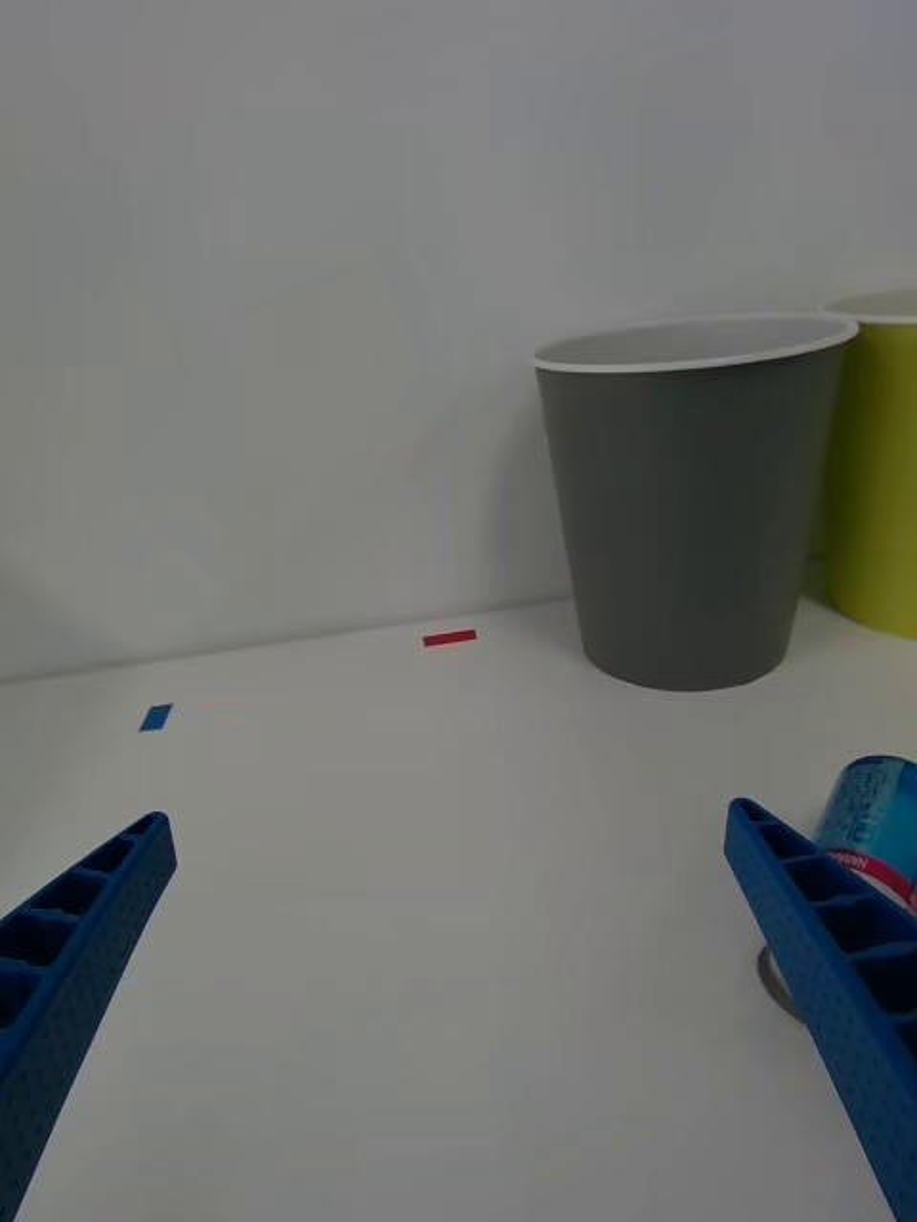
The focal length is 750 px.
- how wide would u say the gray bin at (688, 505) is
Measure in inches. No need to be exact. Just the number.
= 7
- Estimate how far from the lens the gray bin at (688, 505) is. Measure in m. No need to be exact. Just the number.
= 0.46
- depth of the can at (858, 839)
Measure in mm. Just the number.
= 324
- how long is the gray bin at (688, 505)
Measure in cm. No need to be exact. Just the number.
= 28
